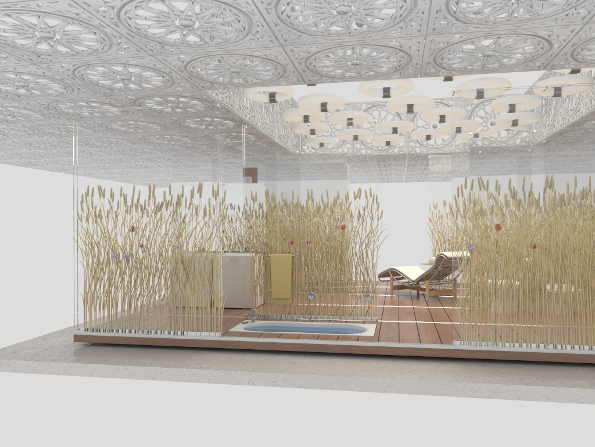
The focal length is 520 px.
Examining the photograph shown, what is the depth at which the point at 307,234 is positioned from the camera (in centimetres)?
681

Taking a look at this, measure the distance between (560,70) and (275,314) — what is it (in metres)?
4.55

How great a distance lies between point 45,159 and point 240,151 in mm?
6078

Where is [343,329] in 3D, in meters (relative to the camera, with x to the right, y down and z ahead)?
(0.56, 1.30, 6.34)

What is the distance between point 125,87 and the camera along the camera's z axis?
5771 millimetres

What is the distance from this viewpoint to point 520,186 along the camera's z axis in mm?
5133

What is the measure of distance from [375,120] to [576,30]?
9.19ft

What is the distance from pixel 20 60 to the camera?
15.9 feet

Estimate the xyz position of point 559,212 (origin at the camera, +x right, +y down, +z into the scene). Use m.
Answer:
(2.57, -0.11, 5.07)

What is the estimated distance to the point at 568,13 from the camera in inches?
151

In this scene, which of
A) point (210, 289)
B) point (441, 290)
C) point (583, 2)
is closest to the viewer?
point (583, 2)

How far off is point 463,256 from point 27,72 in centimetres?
478

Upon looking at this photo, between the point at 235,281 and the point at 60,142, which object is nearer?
the point at 235,281

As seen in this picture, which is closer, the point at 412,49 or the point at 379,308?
the point at 412,49

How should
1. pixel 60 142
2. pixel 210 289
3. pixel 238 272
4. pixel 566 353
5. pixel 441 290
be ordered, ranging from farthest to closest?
pixel 60 142 > pixel 441 290 > pixel 238 272 > pixel 210 289 > pixel 566 353

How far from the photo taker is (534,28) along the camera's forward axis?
13.5 ft

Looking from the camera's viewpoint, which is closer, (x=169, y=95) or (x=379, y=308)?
(x=169, y=95)

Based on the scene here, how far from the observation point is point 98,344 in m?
6.14

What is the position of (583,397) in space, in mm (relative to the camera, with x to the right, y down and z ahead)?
(2442, 1480, 4396)

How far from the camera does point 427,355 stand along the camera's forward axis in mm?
5319

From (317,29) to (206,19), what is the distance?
0.88 metres

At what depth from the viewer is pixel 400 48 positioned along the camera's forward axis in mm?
4535

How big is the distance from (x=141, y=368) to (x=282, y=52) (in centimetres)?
335
